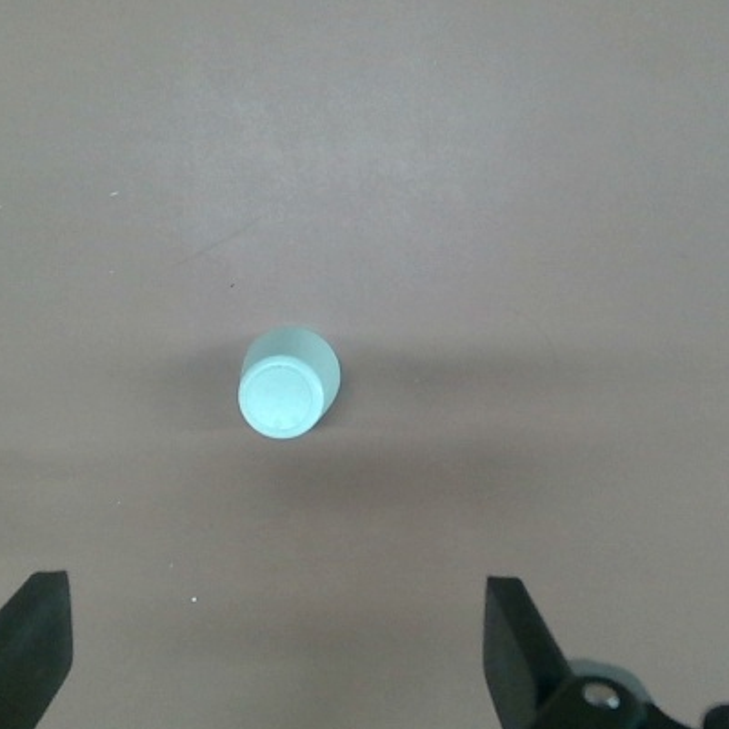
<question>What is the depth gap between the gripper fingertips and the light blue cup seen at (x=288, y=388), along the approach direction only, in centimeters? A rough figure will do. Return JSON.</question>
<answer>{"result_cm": 30}</answer>
